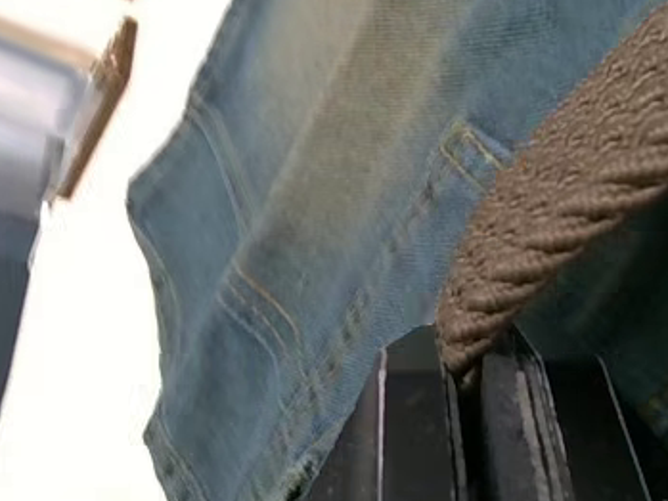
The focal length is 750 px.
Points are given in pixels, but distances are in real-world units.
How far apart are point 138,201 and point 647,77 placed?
14.11 inches

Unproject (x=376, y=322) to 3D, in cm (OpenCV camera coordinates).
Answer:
(0.9, 1.5, 15.2)

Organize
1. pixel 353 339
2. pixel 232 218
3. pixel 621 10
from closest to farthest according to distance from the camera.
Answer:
pixel 621 10 < pixel 353 339 < pixel 232 218

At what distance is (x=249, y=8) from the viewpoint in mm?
349

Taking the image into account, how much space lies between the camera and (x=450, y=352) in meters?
0.08

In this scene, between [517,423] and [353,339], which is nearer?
[517,423]

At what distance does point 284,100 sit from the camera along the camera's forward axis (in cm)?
27.2

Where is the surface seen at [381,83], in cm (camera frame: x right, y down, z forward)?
(1.3, -4.2, 19.5)

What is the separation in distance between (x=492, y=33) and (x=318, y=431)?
92mm

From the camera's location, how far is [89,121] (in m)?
0.68

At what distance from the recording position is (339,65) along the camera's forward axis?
221 mm

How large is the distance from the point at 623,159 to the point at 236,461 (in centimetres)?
15.8

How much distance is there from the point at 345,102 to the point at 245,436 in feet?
0.31

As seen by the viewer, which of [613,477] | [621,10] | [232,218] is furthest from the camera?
[232,218]

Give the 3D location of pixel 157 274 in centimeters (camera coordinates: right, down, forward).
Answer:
(-7.8, 1.2, 35.3)

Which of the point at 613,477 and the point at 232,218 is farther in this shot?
the point at 232,218

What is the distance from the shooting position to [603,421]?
2.63 inches

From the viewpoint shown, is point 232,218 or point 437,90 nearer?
point 437,90

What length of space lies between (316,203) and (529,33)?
82 mm

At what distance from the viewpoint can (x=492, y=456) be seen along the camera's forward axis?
2.58 inches

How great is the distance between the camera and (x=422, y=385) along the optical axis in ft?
0.24

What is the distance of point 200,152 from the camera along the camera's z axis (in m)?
0.35

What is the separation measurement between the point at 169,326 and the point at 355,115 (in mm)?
145
